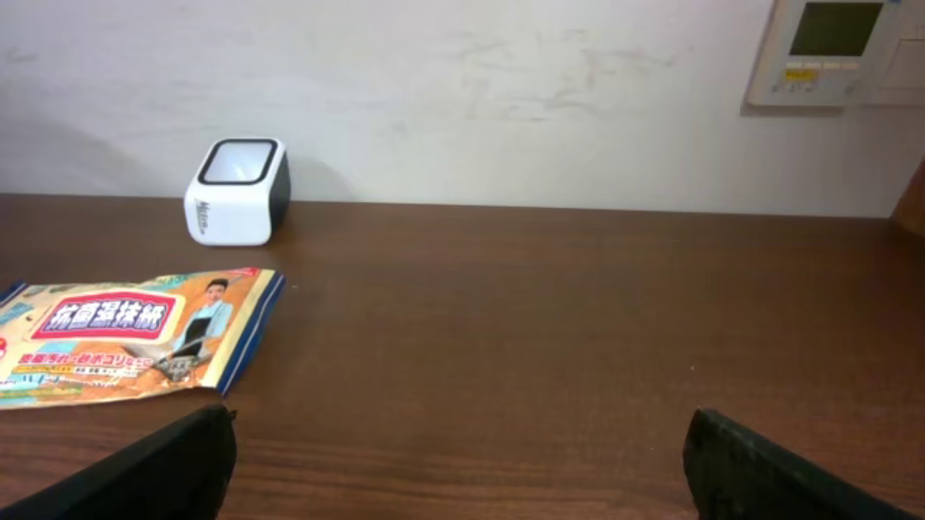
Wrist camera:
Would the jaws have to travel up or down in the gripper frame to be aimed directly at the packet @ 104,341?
down
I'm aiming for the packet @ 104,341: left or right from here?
left
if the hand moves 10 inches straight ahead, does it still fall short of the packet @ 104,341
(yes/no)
no
